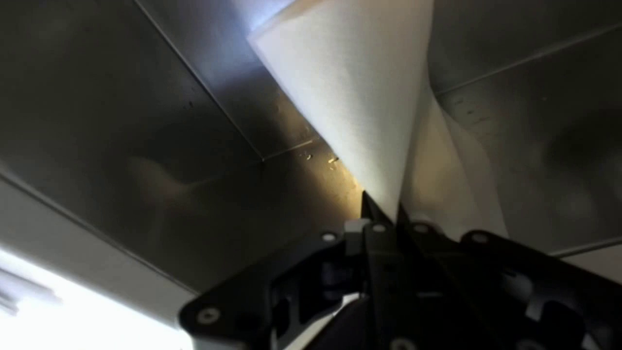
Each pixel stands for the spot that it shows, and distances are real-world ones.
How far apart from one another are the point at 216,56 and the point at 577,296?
231 mm

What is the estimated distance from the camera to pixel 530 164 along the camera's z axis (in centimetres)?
33.1

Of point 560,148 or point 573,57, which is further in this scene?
point 560,148

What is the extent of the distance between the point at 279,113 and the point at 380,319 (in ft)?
0.735

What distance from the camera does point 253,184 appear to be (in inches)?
11.26

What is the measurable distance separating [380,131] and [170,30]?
167 millimetres

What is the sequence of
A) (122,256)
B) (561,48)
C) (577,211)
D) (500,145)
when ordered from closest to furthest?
1. (122,256)
2. (561,48)
3. (500,145)
4. (577,211)

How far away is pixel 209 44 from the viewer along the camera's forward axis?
0.237 metres

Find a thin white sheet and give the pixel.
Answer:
(359,82)

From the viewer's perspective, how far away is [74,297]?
5.01 inches

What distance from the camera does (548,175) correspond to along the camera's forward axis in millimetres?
342

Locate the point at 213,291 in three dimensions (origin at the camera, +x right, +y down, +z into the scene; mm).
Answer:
(-26, 30, 94)

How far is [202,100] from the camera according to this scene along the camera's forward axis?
0.855 feet

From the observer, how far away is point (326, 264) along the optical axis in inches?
4.54

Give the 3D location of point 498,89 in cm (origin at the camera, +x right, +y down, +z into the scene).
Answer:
(14.1, -6.6, 27.2)

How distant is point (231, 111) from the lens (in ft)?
0.910

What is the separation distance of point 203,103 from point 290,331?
0.654 ft

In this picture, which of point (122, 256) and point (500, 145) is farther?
point (500, 145)
